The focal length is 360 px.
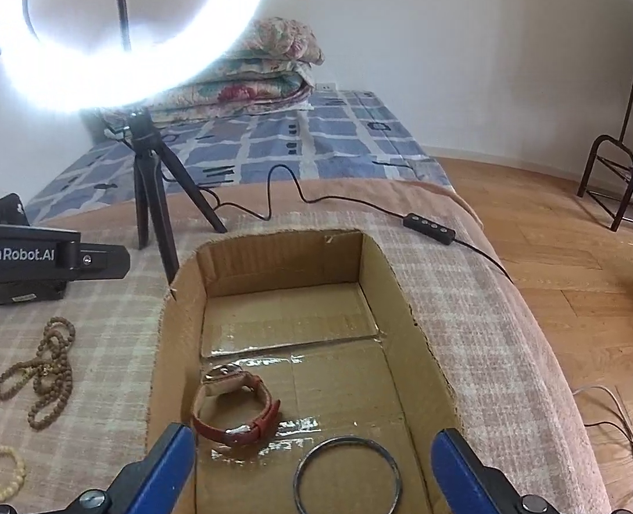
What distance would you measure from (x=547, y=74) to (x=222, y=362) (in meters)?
1.905

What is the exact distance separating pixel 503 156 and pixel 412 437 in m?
1.803

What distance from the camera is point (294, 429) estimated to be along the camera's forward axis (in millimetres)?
229

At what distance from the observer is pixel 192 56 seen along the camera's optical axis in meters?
0.270

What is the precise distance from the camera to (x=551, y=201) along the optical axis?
53.54 inches

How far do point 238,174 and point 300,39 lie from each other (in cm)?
58.7

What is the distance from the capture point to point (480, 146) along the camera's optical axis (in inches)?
63.49

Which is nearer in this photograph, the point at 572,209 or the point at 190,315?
the point at 190,315

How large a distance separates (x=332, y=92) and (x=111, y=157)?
0.908m

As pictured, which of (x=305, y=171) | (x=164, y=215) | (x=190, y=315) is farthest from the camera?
(x=305, y=171)

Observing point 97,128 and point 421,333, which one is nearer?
point 421,333

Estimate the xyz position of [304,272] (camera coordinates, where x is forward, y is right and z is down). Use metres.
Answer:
(0.349, -0.011, 0.015)

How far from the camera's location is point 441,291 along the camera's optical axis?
0.355m

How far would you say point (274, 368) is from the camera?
0.272 meters

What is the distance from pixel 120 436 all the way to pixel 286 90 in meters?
1.050

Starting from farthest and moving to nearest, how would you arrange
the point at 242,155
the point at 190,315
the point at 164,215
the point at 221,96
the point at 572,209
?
the point at 572,209 > the point at 221,96 > the point at 242,155 > the point at 164,215 > the point at 190,315

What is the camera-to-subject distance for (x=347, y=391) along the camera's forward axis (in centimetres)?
25.6

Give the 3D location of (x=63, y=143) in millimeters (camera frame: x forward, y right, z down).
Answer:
(875, -770, -403)

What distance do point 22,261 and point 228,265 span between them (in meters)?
0.247

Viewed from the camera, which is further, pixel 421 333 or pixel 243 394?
pixel 243 394

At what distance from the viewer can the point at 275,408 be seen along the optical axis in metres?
0.233

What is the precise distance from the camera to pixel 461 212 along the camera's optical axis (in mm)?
517

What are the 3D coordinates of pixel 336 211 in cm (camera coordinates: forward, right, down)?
(48.8, 2.7, -6.2)
